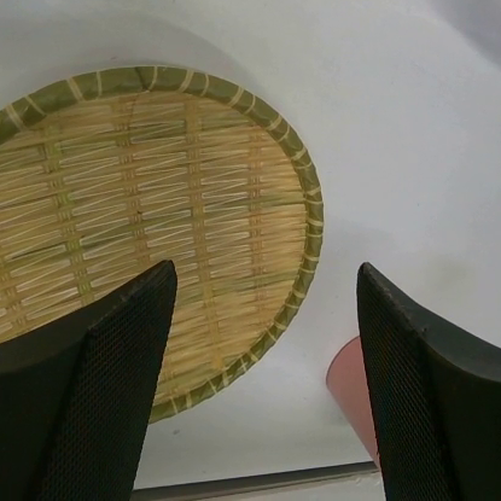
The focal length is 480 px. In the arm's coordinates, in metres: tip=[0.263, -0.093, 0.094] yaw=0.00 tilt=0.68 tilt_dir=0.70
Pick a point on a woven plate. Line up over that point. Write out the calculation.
Woven plate: at (109, 174)
Where the gripper would land: (179, 189)
Gap right in the image ≈ -0.028 m
Gap up in the image ≈ 0.013 m
Image right, in the arm's axes = (cos(yaw), sin(yaw)) = (cos(0.00), sin(0.00)) = (1.000, 0.000)
Image up, in the arm's axes = (-sin(yaw), cos(yaw)) = (0.000, 1.000)
Move = gap right · image right + gap up · image up = -0.028 · (1.000, 0.000) + 0.013 · (0.000, 1.000) = (-0.028, 0.013) m
New position = tip + move = (0.263, -0.093) + (-0.028, 0.013) = (0.235, -0.080) m
Length of the move = √((-0.028)² + 0.013²) = 0.031 m
Lined up before the move (within 0.02 m)? 0.031 ≥ 0.02, so no
